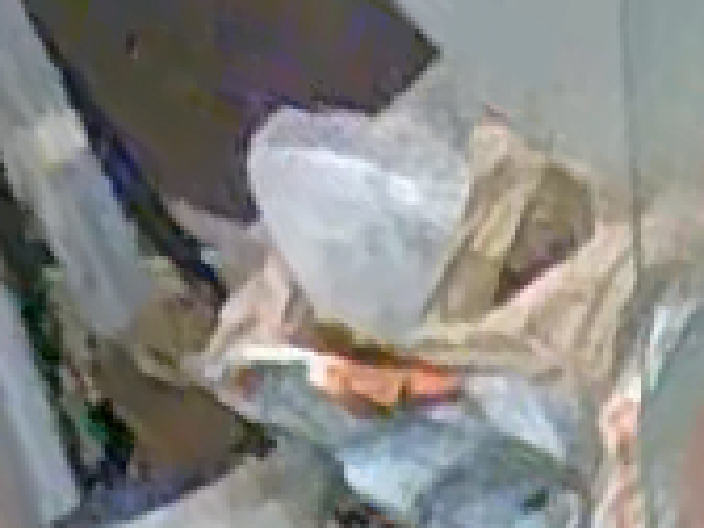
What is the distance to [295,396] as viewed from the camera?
1071 mm

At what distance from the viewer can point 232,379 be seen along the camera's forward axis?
108.1 centimetres

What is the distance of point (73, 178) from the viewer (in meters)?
1.62

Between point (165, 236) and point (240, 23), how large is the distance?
0.556 ft

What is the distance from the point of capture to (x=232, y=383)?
3.552 ft

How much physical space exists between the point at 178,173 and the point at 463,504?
1.989 ft

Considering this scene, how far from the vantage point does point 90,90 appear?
5.379 feet

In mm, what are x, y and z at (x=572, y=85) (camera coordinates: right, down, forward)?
(158, -128, 1709)

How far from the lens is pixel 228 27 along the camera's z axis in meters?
1.70

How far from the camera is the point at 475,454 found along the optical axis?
1098mm

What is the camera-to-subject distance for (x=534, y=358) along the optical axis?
3.483 ft

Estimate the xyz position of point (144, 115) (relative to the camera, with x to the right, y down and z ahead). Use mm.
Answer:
(-145, -104, 1661)

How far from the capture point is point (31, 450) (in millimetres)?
1498

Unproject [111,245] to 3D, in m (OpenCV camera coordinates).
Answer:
(-0.165, -0.013, 1.622)
